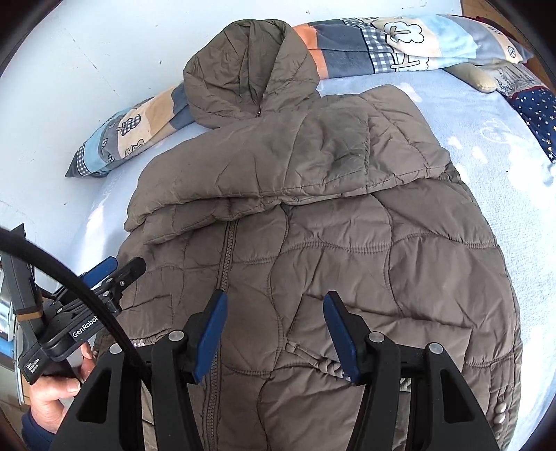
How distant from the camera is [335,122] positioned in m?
0.179

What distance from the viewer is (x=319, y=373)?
0.394 ft

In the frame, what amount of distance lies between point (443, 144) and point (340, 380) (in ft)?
1.051

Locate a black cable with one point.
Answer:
(70, 277)

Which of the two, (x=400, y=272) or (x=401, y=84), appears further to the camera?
(x=401, y=84)

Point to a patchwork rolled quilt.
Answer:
(399, 44)

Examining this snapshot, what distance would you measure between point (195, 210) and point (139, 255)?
0.122 metres

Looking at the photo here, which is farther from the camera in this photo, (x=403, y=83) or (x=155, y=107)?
(x=155, y=107)

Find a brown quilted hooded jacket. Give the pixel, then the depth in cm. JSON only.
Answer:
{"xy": [329, 225], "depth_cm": 17.3}

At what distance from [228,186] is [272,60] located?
34.6 cm

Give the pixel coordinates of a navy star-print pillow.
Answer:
(538, 104)

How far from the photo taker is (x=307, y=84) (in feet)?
1.024

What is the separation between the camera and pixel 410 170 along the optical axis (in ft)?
0.532

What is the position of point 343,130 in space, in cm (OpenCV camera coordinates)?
(6.4, -10.0, 17.0)

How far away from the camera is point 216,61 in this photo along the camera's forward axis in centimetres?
32.7

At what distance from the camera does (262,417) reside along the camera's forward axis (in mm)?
115

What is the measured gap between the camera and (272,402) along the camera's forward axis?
11.9cm

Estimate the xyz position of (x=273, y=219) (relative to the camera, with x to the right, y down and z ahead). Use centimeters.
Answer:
(-0.1, -1.8, 20.2)

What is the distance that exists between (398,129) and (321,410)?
26.1cm

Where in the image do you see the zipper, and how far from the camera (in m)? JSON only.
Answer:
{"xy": [222, 270], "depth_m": 0.195}

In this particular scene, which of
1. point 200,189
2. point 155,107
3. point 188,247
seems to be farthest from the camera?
point 155,107

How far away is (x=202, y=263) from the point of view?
0.208 meters
